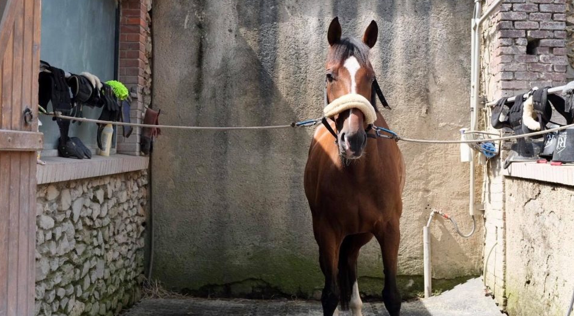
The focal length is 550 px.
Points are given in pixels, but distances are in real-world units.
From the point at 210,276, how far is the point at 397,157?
2.59 metres

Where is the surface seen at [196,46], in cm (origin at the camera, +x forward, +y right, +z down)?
(579, -94, -116)

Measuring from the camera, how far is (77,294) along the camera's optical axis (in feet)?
12.8

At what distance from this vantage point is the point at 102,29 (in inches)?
198

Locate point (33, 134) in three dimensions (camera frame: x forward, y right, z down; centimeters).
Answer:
(253, -115, -11)

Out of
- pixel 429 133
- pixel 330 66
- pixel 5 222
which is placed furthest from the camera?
pixel 429 133

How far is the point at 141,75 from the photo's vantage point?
17.9ft

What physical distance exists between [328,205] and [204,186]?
2436mm

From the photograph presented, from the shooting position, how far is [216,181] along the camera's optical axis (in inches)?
224

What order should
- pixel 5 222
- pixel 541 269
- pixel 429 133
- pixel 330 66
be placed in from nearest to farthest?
pixel 5 222
pixel 330 66
pixel 541 269
pixel 429 133

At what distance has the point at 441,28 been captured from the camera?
568 centimetres

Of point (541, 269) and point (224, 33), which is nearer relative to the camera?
point (541, 269)

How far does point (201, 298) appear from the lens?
18.3 ft

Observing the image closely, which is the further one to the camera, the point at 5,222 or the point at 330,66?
the point at 330,66

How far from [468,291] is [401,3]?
2967 mm

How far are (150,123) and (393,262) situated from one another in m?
2.74

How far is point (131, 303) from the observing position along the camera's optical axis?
17.1 ft

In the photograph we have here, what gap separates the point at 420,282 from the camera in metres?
5.57

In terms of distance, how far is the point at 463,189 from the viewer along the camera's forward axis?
560cm

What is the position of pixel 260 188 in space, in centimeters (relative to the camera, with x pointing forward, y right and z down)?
(567, -28, 31)

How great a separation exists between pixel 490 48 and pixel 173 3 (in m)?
3.23

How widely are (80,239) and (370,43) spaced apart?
2.46m

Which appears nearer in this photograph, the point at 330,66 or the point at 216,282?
the point at 330,66
